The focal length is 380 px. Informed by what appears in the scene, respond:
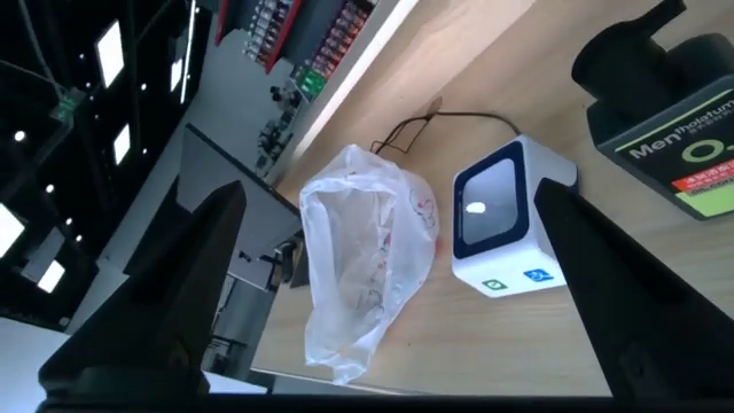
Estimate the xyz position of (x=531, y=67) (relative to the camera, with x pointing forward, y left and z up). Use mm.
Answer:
(462, -203, 174)

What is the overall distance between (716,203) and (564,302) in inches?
4.75

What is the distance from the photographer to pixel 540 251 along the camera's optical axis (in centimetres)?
26.5

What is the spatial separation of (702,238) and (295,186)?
850 millimetres

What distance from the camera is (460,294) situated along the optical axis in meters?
0.410

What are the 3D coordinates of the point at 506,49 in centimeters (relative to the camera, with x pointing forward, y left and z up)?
(53.1, -19.7, 22.4)

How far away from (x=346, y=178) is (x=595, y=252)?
51.5 cm

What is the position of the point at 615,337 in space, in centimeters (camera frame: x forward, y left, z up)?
(8.1, -5.4, -2.8)

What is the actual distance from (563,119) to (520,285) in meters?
0.182

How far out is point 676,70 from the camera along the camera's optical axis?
17.3 cm

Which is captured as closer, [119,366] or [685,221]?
[119,366]

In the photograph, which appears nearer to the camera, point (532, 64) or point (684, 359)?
point (684, 359)

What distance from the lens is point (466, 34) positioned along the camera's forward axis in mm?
579

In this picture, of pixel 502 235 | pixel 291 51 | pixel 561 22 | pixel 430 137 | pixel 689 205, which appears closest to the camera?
pixel 689 205

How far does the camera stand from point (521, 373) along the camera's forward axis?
306 millimetres

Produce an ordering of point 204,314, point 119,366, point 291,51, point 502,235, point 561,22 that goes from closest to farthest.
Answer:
point 119,366 < point 204,314 < point 502,235 < point 561,22 < point 291,51

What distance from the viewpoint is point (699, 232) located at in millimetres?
232

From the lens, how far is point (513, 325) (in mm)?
331

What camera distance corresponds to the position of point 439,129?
623 mm

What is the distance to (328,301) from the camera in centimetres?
63.1

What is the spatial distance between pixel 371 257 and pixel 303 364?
28.6cm

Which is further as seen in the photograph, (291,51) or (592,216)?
(291,51)

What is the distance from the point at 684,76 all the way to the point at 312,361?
0.504 meters
